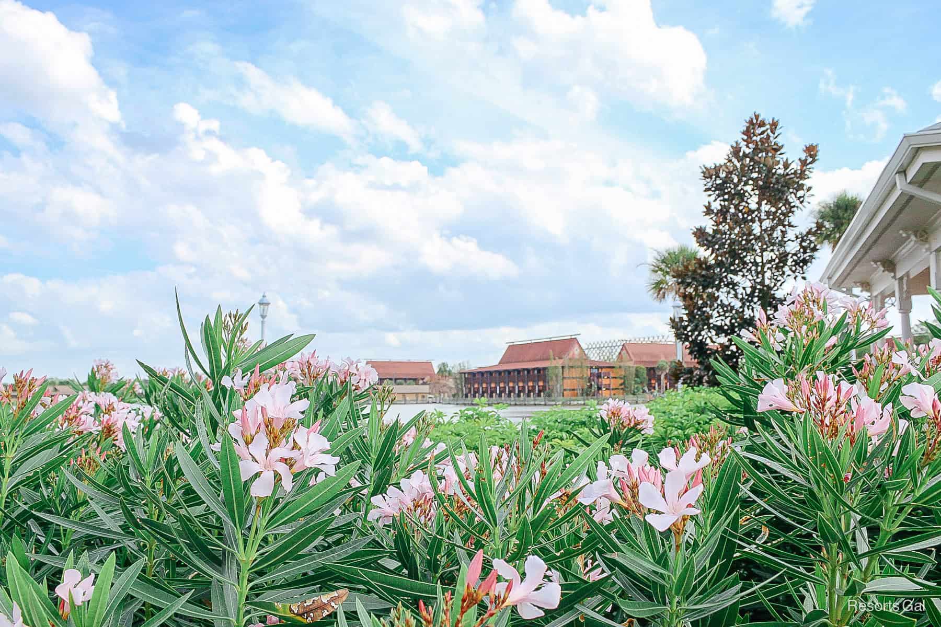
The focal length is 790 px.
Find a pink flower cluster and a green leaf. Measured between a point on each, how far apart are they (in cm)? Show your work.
Pink flower cluster: pixel (831, 406), depth ≈ 101.1 cm
Green leaf: pixel (388, 583), depth ≈ 95.1 cm
Difference in the image plane ≈ 59.5 cm
Depth difference = 101.1 − 95.1 = 6.0 cm
Straight-line distance = √(difference in the image plane² + depth difference²) = √(59.5² + 6.0²) = 59.8 cm
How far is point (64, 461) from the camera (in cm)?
110.2
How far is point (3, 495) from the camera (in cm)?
106.8
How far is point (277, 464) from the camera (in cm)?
94.7
